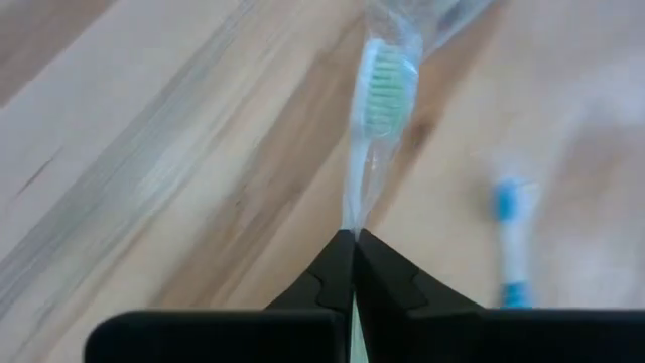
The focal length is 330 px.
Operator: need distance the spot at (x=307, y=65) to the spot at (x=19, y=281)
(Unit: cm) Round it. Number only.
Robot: 17
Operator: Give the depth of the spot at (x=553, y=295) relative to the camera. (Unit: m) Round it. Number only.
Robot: 0.20
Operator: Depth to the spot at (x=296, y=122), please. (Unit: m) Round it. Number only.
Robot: 0.18
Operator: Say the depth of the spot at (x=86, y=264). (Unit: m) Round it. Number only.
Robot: 0.14
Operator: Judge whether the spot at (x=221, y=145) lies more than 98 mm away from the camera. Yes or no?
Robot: Yes.
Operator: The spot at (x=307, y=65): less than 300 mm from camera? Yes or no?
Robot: Yes.
